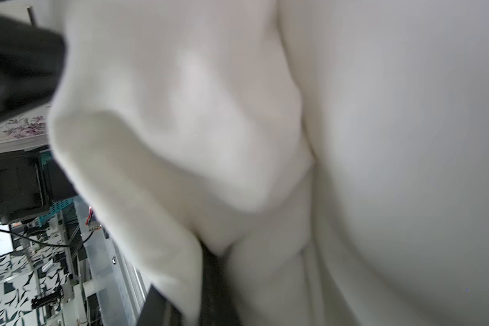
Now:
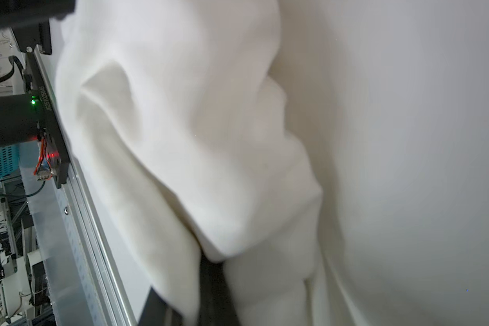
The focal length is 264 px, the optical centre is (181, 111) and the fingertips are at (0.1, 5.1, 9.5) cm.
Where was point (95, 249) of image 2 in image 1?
[137, 291]
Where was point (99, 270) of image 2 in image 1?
[139, 305]
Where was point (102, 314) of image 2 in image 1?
out of view
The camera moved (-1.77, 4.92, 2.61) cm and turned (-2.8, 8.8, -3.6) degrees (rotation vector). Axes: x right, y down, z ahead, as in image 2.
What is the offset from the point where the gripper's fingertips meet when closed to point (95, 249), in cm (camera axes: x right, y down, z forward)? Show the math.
Same point in image 1: (137, 291)
Lens distortion: small, but non-square pixels can throw off triangulation
Depth by eye ≈ 27.4 cm
Right of the camera ≈ -8.9 cm
Down from the camera ≈ 13.3 cm
Offset = (right, down, depth) - fingertips = (-8.9, 13.3, 27.4) - (0.1, 5.1, 9.5) = (-9.0, 8.2, 17.9) cm
Between the fingers? no
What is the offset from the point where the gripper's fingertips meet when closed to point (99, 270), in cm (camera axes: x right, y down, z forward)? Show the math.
Same point in image 1: (139, 305)
Lens distortion: small, but non-square pixels can throw off triangulation
Depth by eye ≈ 27.2 cm
Right of the camera ≈ -8.4 cm
Down from the camera ≈ 15.3 cm
Offset = (right, down, depth) - fingertips = (-8.4, 15.3, 27.2) - (0.1, 5.1, 9.5) = (-8.5, 10.2, 17.7) cm
Between the fingers? no
